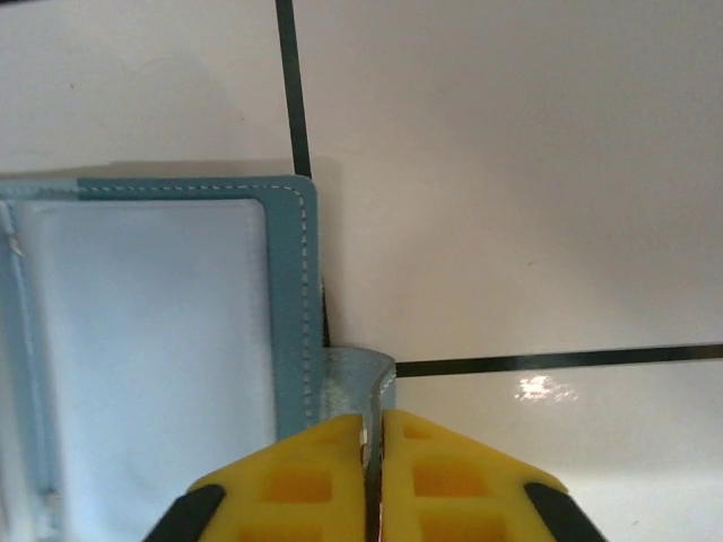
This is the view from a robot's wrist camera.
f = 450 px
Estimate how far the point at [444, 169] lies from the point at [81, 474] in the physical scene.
12.1 cm

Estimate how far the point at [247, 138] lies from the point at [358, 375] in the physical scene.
6.3 cm

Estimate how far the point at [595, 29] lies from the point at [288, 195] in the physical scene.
7.6 cm

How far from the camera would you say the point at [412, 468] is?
6.9 cm

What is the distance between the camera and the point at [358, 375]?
10.7 cm

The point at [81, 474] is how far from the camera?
11.6 cm

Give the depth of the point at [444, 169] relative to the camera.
10.3 cm

